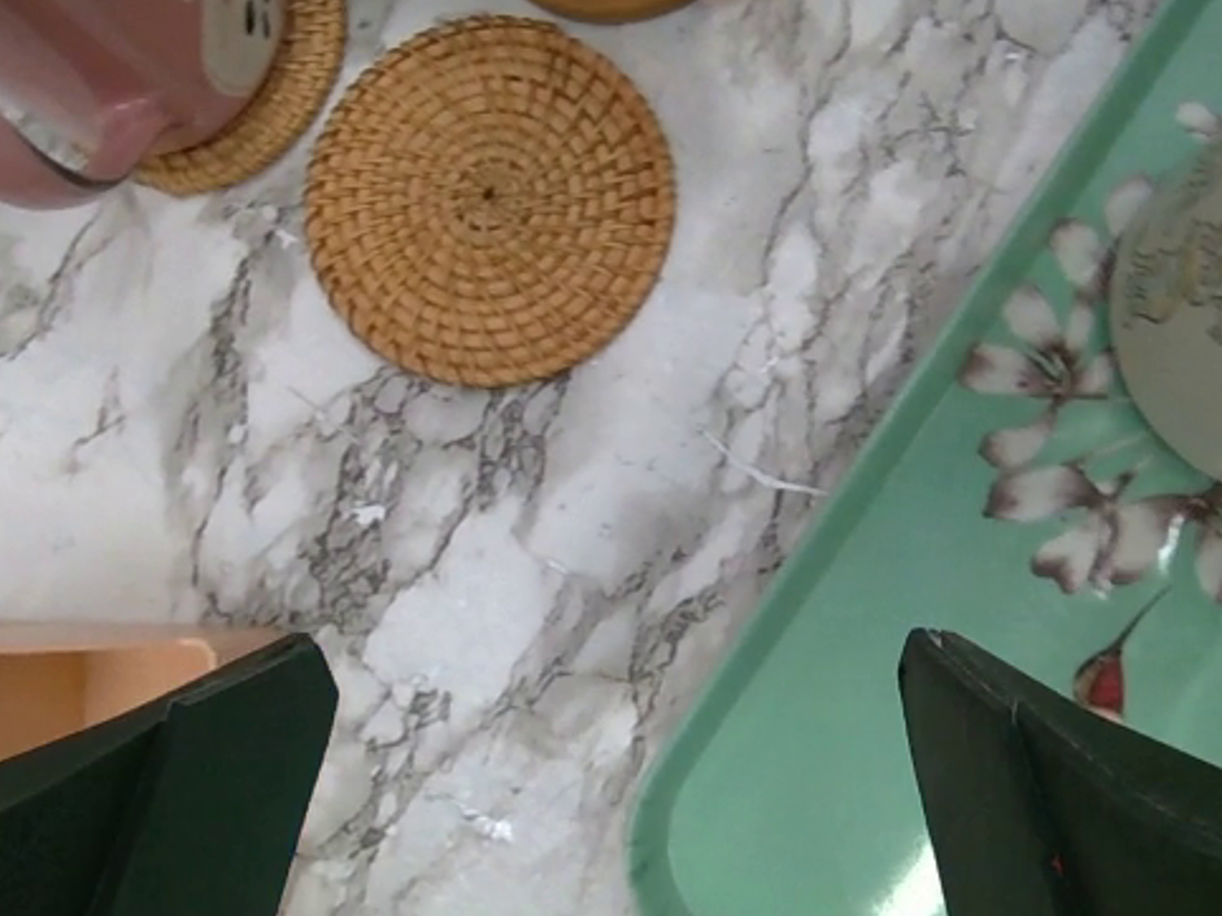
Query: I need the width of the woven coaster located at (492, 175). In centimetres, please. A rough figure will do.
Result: ~11cm
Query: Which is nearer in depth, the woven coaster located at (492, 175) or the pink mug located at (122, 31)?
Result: the pink mug
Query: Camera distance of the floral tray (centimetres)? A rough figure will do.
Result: ~27cm
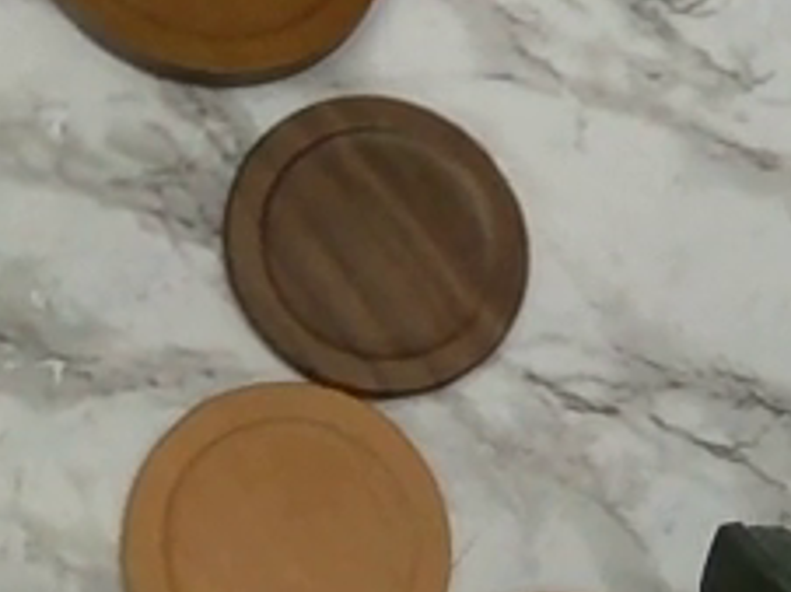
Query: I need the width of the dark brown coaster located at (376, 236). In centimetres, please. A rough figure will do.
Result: ~9cm
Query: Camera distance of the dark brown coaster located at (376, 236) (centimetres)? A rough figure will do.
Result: ~40cm
